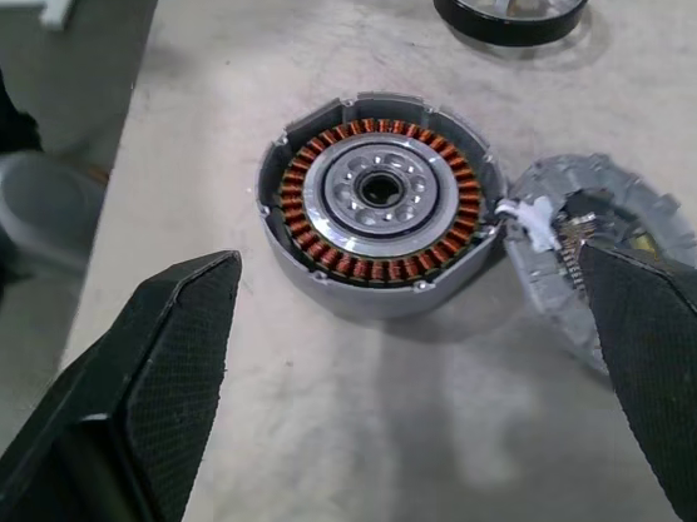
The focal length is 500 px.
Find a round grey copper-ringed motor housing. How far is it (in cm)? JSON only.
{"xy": [376, 202], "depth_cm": 19.3}
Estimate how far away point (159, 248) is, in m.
0.202
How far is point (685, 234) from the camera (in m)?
0.199
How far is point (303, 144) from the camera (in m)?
0.209
